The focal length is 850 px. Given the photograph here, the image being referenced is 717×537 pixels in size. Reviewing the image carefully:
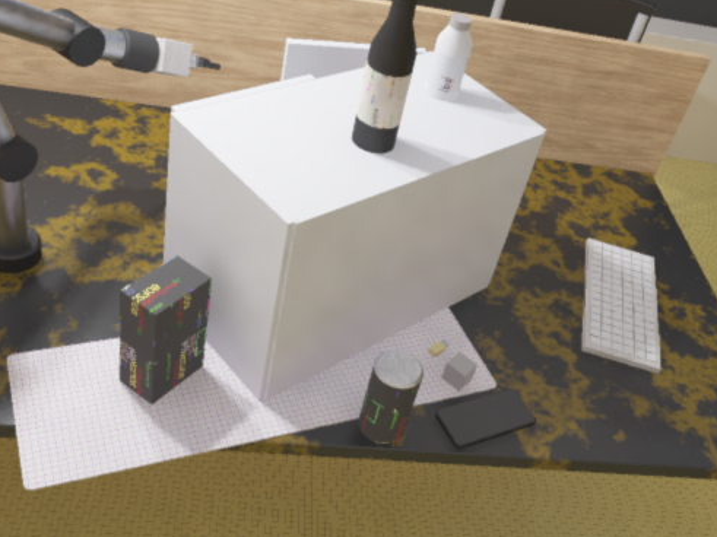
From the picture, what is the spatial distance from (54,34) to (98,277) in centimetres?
36.0

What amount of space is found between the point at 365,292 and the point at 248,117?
11.22 inches

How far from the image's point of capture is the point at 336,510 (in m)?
1.876

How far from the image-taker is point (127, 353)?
1120 millimetres

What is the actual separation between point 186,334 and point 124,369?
0.321 ft

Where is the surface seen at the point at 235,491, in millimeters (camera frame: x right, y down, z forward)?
(-263, 479, 1869)

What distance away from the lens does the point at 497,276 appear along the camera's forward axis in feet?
4.860

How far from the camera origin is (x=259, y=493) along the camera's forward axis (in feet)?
6.146

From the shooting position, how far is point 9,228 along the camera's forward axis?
4.085 feet

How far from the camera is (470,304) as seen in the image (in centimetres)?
141.4

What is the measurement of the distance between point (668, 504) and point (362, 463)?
74.9 centimetres

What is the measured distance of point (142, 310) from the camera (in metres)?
1.050

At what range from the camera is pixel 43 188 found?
144.0 centimetres

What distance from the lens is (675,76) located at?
1689 mm

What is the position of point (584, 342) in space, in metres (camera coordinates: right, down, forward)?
(0.368, 0.120, 1.374)

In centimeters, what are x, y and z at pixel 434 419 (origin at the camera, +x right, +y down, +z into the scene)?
(10.8, 21.5, 121.5)

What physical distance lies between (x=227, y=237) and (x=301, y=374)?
0.234m

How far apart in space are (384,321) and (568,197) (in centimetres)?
62.4
